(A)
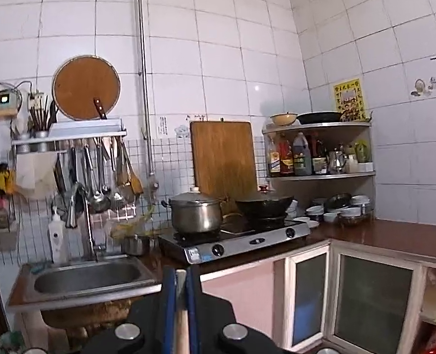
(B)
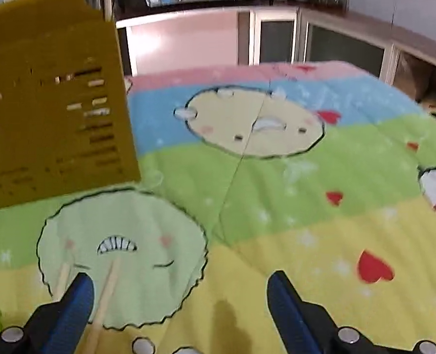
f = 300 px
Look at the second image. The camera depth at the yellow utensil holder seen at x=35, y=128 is 0.19 m.
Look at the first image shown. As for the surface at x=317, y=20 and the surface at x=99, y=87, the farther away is the surface at x=317, y=20.
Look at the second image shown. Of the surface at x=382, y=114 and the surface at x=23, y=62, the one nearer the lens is the surface at x=23, y=62.
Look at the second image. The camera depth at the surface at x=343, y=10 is 1.54 m.
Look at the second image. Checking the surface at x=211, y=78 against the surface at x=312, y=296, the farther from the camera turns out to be the surface at x=211, y=78.
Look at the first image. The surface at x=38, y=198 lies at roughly 1.24 m from the camera.
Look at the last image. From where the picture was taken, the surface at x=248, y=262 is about 0.18 m away.
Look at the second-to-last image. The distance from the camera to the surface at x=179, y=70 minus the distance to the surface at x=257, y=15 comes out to -0.35 m.
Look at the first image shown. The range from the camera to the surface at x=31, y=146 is 1.24 m.
